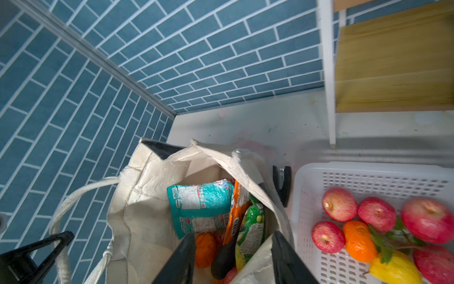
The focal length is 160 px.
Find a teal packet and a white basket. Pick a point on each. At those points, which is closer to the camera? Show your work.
Teal packet: at (199, 203), depth ≈ 39.1 cm
White basket: at (393, 181), depth ≈ 27.9 cm
Compare the depths: 27.9 < 39.1
Closer: white basket
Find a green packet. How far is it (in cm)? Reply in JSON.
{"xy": [251, 235], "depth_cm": 28.7}
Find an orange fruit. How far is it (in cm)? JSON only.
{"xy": [360, 246], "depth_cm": 27.7}
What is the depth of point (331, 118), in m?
0.31
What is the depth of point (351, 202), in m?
0.31
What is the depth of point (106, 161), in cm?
63.8
